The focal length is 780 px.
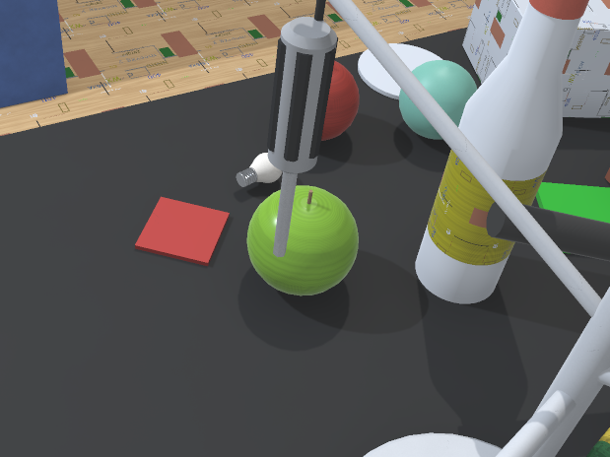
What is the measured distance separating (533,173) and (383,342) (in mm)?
145

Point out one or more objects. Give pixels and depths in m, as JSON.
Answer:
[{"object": "bulb", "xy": [258, 171], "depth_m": 0.590}, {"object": "tile", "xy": [182, 230], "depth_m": 0.556}, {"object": "bottle", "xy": [508, 141], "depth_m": 0.445}, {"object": "screwdriver", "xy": [299, 108], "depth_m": 0.300}]

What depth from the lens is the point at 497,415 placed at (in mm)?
480

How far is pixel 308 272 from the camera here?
489mm

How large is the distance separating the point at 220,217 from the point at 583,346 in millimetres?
346

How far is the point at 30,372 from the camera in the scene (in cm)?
46.3

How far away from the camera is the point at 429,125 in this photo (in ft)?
2.10

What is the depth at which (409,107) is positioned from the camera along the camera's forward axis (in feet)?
2.10

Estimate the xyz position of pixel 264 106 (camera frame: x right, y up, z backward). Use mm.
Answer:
(-35, 106, -679)

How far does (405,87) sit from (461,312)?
293 mm

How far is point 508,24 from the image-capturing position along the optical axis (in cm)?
68.4

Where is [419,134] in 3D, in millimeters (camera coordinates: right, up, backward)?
(97, 80, -660)

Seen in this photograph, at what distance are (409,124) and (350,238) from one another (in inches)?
7.55

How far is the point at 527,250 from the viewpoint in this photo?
0.59m

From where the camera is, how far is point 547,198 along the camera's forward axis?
0.63 metres
